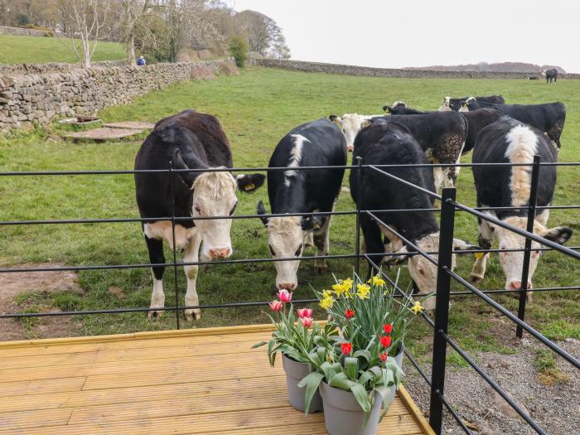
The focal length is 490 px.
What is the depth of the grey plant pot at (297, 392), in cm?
250.4
